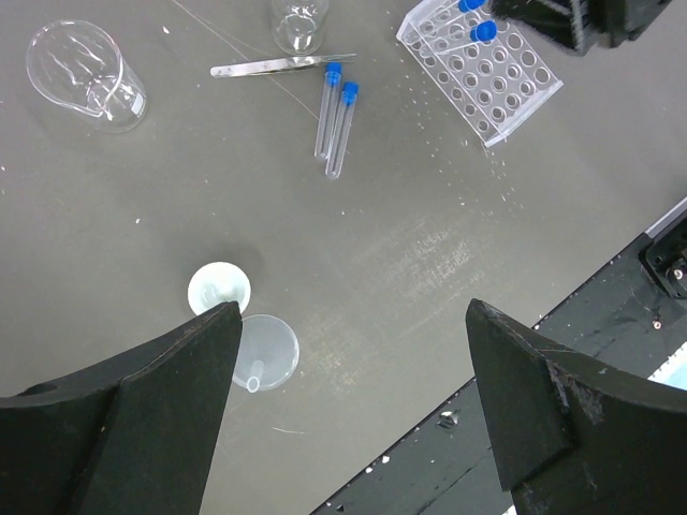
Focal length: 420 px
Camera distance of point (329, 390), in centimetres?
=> 36.3 centimetres
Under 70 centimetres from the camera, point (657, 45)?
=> yes
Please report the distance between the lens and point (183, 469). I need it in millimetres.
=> 100 millimetres
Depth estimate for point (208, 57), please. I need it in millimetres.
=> 351 millimetres
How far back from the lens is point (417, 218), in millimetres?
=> 379 millimetres
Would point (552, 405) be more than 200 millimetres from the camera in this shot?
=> no
